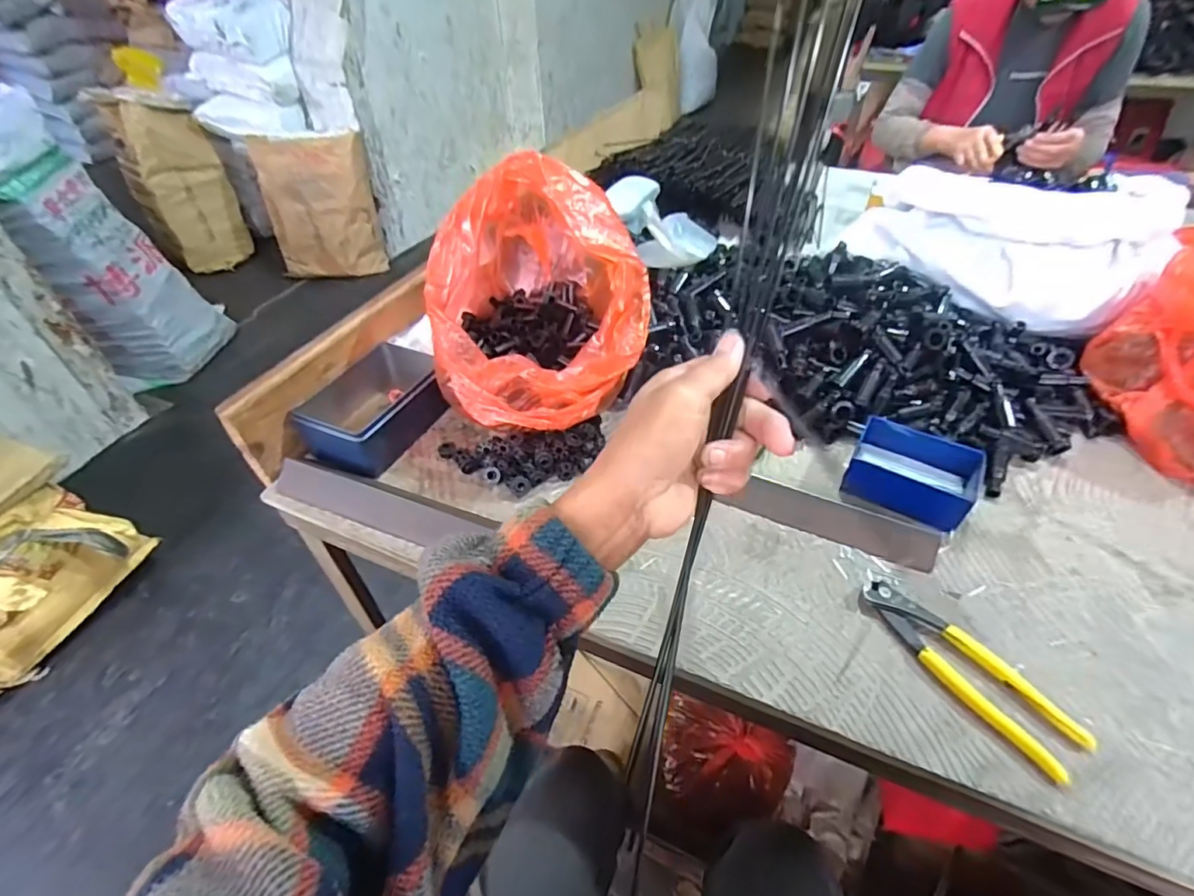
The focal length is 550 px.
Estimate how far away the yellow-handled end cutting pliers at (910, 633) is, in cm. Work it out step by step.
Edges: (861, 596), (1069, 777)
True size across the view ≈ 20.8 cm
Apparent size = √((1069 - 861)² + (777 - 596)²) = 276 px
Depth = focal length · true size / apparent size = 550 · 20.8 / 276 = 41.4 cm
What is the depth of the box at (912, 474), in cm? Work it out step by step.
Edges: (855, 448), (978, 497)
True size across the view ≈ 13.1 cm
Apparent size = √((978 - 855)² + (497 - 448)²) = 132 px
Depth = focal length · true size / apparent size = 550 · 13.1 / 132 = 54.6 cm
